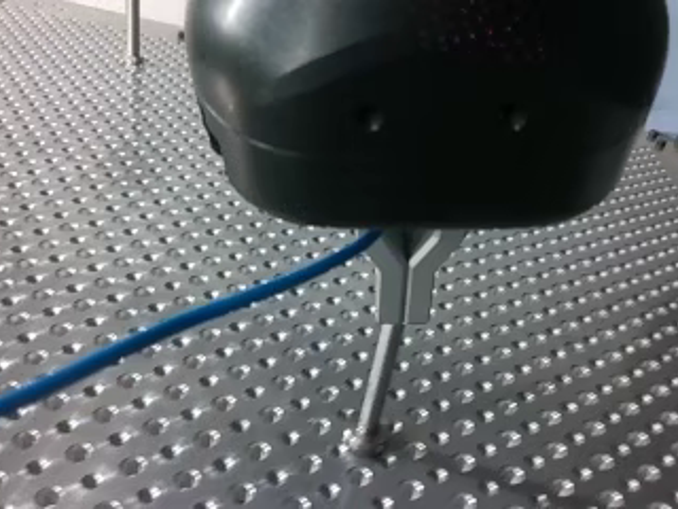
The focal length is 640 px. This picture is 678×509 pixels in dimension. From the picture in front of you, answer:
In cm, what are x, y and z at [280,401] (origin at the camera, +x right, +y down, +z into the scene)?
(-2.4, 6.2, 26.9)

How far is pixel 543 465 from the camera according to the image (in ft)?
0.856

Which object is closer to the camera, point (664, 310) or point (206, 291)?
point (206, 291)

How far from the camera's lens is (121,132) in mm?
479

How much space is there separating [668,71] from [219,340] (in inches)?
26.83

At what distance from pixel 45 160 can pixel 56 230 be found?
9.1 centimetres

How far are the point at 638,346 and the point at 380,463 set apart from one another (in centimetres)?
18.0

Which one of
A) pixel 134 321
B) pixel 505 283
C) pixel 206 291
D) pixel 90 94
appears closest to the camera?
pixel 134 321

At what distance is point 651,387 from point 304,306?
0.595ft

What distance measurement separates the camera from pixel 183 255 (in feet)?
1.156

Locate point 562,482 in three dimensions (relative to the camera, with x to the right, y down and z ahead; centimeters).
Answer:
(9.0, 9.2, 25.6)

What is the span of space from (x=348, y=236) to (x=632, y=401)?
7.28 inches

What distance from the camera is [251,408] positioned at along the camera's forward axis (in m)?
0.263

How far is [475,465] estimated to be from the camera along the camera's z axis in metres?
0.255

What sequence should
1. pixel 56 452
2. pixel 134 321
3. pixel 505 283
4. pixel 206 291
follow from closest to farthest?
pixel 56 452
pixel 134 321
pixel 206 291
pixel 505 283

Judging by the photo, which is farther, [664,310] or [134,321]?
[664,310]

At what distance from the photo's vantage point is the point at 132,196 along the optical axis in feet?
1.317

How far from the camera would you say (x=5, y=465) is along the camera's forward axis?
0.222m

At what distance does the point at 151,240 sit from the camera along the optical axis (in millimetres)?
360

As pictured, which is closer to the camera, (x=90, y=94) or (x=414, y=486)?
(x=414, y=486)

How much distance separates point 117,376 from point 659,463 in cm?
23.3

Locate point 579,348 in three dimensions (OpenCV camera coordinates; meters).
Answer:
(0.129, 0.050, 0.341)

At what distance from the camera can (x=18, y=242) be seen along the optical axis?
1.108 feet
